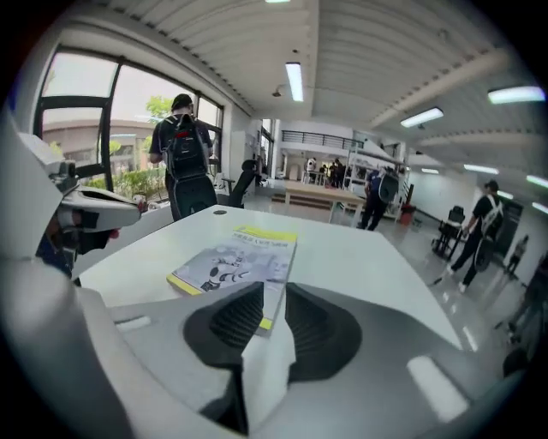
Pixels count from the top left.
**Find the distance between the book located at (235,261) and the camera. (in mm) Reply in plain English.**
Measured from the camera, the book located at (235,261) is 242 millimeters away.

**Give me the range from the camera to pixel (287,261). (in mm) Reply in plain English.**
Looking through the camera, pixel (287,261) is about 257 millimeters away.

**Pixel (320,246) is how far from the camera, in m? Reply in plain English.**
The camera sees pixel (320,246) at a depth of 0.364 meters.

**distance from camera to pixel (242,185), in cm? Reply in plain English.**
Measured from the camera, pixel (242,185) is 166.0 centimeters away.

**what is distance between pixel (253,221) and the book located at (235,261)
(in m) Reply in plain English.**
A straight line from pixel (253,221) to the book located at (235,261) would be 0.246 meters long.

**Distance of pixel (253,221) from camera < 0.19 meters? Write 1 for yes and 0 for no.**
0

